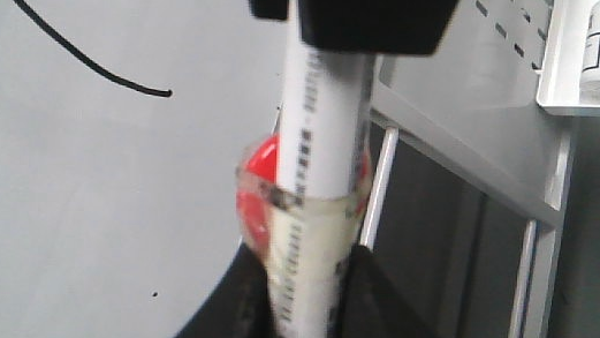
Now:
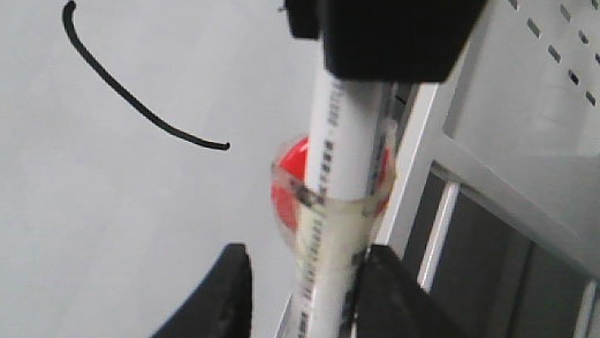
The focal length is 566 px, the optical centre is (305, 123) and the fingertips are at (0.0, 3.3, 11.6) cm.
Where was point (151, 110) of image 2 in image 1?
[88, 56]
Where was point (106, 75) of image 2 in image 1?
[43, 23]
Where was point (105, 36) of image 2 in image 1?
out of view
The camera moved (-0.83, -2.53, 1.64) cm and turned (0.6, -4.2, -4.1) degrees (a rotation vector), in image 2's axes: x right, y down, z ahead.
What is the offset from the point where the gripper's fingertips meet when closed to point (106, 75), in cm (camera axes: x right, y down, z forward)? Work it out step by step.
Match in image 1: (43, 23)
Lens distortion: small
With the camera's turn undone = (43, 23) rotated by (-0.6, 4.2, 4.1) degrees = (99, 16)
Parallax in y = 16 - 75 = -59 px
Pixels from centre = 16 - 123 = -107 px
Depth = (focal length * move down - pixels from centre * move ahead) / parallax = (566 * (-2.53) - (-107) * 1.64) / (-59) = (-1431.98 - (-175.48)) / (-59) = -1256.5 / (-59) = 21.3 cm
Right of the camera = (x - centre x) * depth / focal length = (106 - 305) * 21.3 / 566 = -7.5 cm
Down from the camera = (y - centre y) * depth / focal length = (75 - 123) * 21.3 / 566 = -1.8 cm
Offset = (right, down, depth) - fingertips = (-7.5, -1.8, 21.3) - (0.0, 3.3, 11.6) = (-7.5, -5.1, 9.7) cm
Between the fingers? no
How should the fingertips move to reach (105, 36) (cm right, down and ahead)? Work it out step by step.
Match in image 1: out of view, so can't triangulate
Depth by eye ≈ 21.8 cm
Right of the camera = (x - centre x) * depth / focal length = (105 - 305) * 21.8 / 566 = -7.7 cm
Down from the camera = (y - centre y) * depth / focal length = (36 - 123) * 21.8 / 566 = -3.4 cm
Offset = (right, down, depth) - fingertips = (-7.7, -3.4, 21.8) - (0.0, 3.3, 11.6) = (-7.7, -6.7, 10.2) cm
Between the fingers? no
